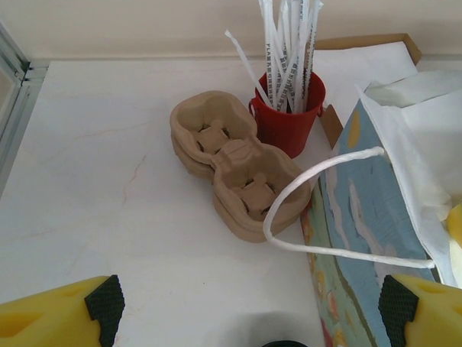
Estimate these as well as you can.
fingertip distance (the red straw cup) ... 35.2 cm
